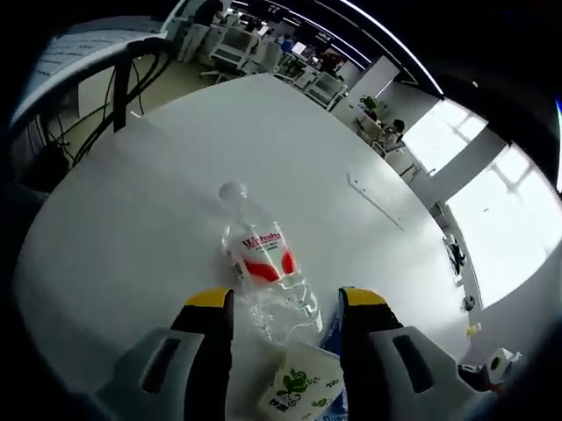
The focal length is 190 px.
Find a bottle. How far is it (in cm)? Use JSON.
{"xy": [282, 302], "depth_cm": 14.2}
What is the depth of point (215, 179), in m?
0.234
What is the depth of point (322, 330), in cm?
19.0
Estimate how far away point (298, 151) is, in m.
0.402
